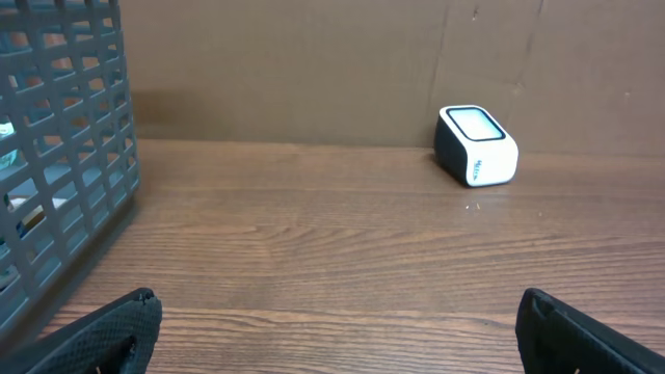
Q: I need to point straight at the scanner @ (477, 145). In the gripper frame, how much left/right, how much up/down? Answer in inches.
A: right by 8.0 / down by 3.4
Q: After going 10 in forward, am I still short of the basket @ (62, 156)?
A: No
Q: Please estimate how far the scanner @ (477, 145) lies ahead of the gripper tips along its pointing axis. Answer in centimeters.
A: 38.8
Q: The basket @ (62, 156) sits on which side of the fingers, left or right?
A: left
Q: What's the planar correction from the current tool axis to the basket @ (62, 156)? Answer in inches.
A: left by 8.8 / down by 1.0
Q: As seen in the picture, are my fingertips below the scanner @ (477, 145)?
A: Yes
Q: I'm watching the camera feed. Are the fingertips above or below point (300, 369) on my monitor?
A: Above
